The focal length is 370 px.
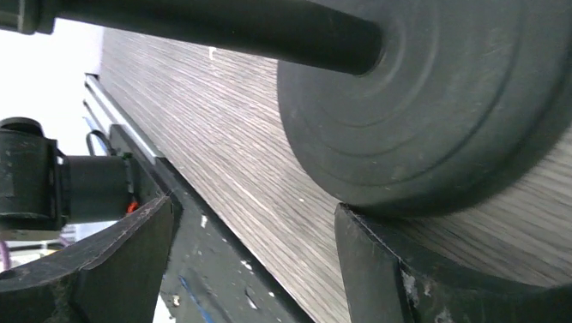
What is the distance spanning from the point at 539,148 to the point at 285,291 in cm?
12.8

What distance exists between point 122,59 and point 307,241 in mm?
347

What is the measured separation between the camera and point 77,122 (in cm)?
58.4

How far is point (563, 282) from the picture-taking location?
98 millimetres

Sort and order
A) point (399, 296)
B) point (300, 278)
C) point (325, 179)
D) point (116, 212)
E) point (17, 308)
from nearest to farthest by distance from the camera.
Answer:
point (17, 308)
point (399, 296)
point (325, 179)
point (300, 278)
point (116, 212)

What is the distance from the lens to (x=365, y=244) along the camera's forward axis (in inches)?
4.33

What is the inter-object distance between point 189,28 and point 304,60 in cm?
3.7

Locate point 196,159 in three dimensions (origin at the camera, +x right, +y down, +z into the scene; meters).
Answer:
(-0.064, -0.001, 0.260)

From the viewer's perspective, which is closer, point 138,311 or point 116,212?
point 138,311

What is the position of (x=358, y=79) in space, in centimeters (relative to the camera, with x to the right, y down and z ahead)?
(2.5, -2.9, 13.3)

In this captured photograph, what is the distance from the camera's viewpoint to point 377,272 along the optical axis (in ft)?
0.326

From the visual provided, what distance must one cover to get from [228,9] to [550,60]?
0.077 metres

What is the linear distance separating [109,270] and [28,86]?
569 mm

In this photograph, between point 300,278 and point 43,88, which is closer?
point 300,278

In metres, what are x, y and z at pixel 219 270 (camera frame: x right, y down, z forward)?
(-0.043, 0.069, 0.230)

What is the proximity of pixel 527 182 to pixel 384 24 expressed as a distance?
0.208ft

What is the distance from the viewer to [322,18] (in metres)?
0.108

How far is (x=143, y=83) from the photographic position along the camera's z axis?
35.2 cm

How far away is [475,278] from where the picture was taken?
0.077 m

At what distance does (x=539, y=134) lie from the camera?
0.322 ft

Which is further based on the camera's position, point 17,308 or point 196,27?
point 196,27

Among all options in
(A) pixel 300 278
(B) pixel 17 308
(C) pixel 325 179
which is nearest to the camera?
(B) pixel 17 308

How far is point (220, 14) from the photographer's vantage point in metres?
0.090
